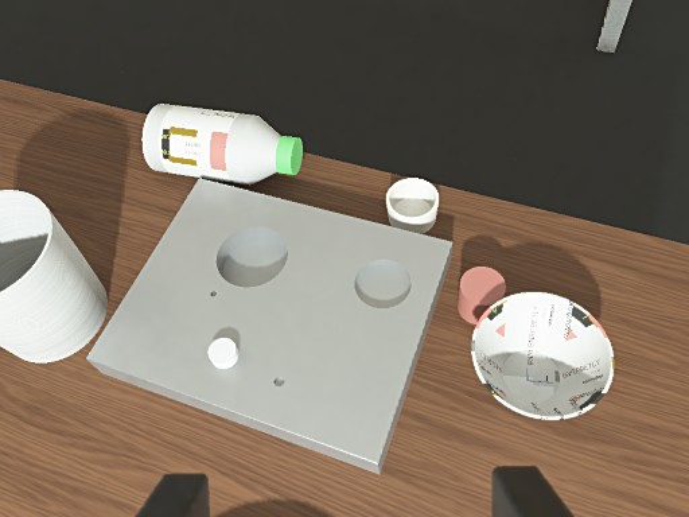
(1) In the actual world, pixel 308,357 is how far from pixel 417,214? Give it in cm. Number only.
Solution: 15.4
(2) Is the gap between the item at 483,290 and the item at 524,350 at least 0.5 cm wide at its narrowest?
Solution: Yes.
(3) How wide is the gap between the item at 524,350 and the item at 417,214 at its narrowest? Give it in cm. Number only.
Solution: 9.5
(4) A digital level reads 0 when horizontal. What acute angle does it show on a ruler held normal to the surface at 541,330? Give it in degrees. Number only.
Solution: 31
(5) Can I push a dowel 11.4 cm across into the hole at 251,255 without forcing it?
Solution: No.
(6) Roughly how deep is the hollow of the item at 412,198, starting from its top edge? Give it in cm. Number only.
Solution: 2.1
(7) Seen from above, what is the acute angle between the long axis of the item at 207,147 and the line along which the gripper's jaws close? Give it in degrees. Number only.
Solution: 16
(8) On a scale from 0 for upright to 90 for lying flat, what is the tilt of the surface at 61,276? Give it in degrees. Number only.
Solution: 2
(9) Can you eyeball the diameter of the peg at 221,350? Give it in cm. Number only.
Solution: 1.8
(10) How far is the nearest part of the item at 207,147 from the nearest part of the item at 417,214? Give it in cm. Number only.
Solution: 7.9
